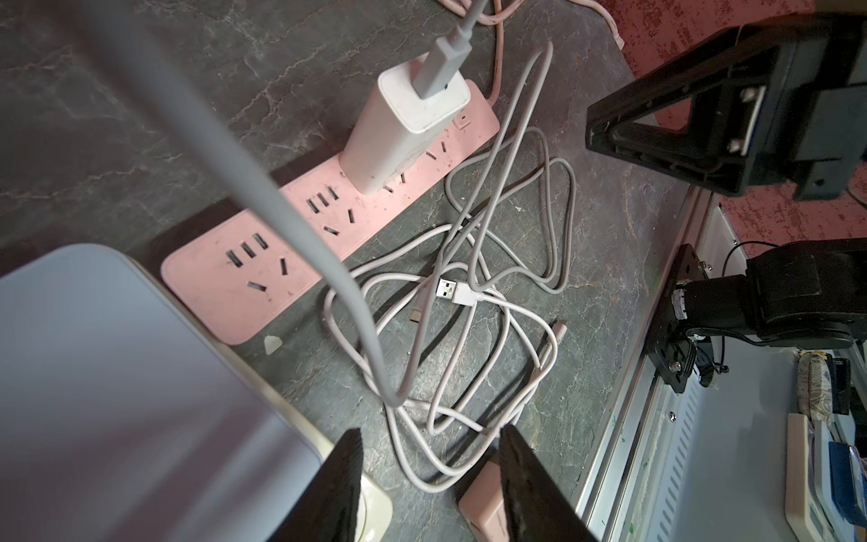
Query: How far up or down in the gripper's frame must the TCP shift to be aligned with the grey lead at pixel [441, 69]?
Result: up: 99 millimeters
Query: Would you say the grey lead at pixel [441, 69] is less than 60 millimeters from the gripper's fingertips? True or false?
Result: false
